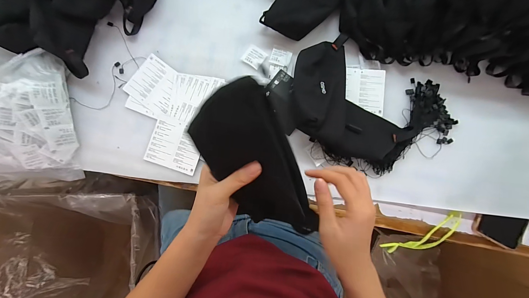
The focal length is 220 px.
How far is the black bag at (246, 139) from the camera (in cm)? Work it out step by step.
Endpoints: (236, 78), (306, 234)
Real span ≈ 18.9 cm
Apparent span = √((306 − 236)² + (234 − 78)²) = 171 px
Depth = focal length × real span / apparent span = 220 × 18.9 / 171 = 24.3 cm
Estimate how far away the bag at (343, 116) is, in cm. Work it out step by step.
Endpoints: (300, 51), (382, 159)
Real span ≈ 24.0 cm
Apparent span = √((382 − 300)² + (159 − 51)²) = 136 px
Depth = focal length × real span / apparent span = 220 × 24.0 / 136 = 38.8 cm
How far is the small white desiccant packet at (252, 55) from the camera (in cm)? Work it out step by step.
Endpoints: (260, 48), (248, 64)
Real span ≈ 3.9 cm
Apparent span = √((260 − 248)² + (64 − 48)²) = 20 px
Depth = focal length × real span / apparent span = 220 × 3.9 / 20 = 42.9 cm
